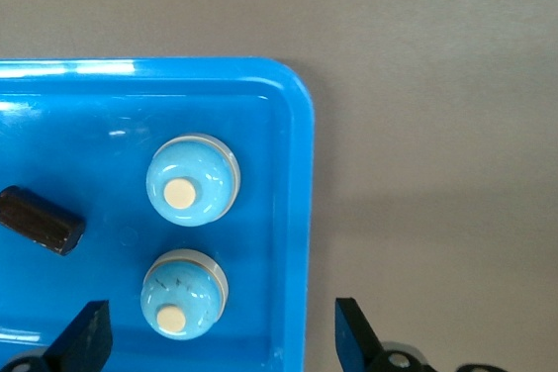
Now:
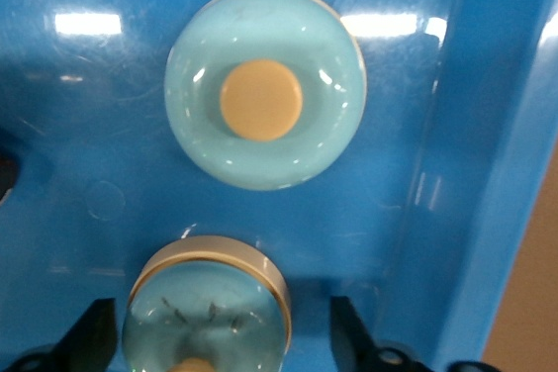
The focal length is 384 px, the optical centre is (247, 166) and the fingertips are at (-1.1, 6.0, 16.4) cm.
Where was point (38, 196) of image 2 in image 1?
[95, 237]
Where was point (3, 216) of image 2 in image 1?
[80, 248]
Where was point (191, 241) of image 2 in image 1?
[170, 253]
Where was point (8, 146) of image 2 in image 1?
[80, 214]
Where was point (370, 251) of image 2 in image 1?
[261, 248]
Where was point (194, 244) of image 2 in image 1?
[171, 254]
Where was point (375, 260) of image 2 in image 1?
[264, 253]
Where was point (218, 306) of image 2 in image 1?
[180, 280]
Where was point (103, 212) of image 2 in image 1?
[128, 242]
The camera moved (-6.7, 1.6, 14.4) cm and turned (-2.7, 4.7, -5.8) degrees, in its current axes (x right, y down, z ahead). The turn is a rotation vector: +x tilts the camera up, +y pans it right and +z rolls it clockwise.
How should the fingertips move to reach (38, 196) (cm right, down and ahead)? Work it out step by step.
Match in image 1: (95, 237)
Lens distortion: small
Without the rotation = (95, 237) rotated by (2.7, -4.7, 5.8) degrees = (53, 203)
Disparity in x = 53 − 38 = 15 px
Pixels from centre = 53 − 247 = -194 px
Depth = (focal length × move right − pixels from centre × move ahead) / disparity = (384 × (-6.7) − (-194) × 14.4) / 15 = (-2572.8 − (-2793.6)) / 15 = 220.8 / 15 = 14.7 cm
Right of the camera = (x − centre x) × depth / focal length = (38 − 247) × 14.7 / 384 = -8.0 cm
Down from the camera = (y − centre y) × depth / focal length = (196 − 166) × 14.7 / 384 = 1.1 cm
From the fingertips = (right, down, depth) − fingertips = (-8.0, 1.1, 14.7) − (-1.1, 6.0, 16.4) = (-6.9, -4.9, -1.7) cm
Between the fingers? no
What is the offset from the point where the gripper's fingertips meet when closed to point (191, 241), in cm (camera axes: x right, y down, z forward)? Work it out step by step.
Match in image 1: (170, 253)
Lens distortion: small
Without the rotation = (170, 253) rotated by (2.7, -4.7, 5.8) degrees = (130, 226)
Disparity in x = 130 − 191 = -61 px
Pixels from centre = 130 − 247 = -117 px
Depth = (focal length × move right − pixels from centre × move ahead) / disparity = (384 × (-6.7) − (-117) × 14.4) / (-61) = (-2572.8 − (-1684.8)) / (-61) = -888 / (-61) = 14.6 cm
Right of the camera = (x − centre x) × depth / focal length = (191 − 247) × 14.6 / 384 = -2.1 cm
Down from the camera = (y − centre y) × depth / focal length = (241 − 166) × 14.6 / 384 = 2.9 cm
From the fingertips = (right, down, depth) − fingertips = (-2.1, 2.9, 14.6) − (-1.1, 6.0, 16.4) = (-1.0, -3.1, -1.8) cm
Between the fingers? no
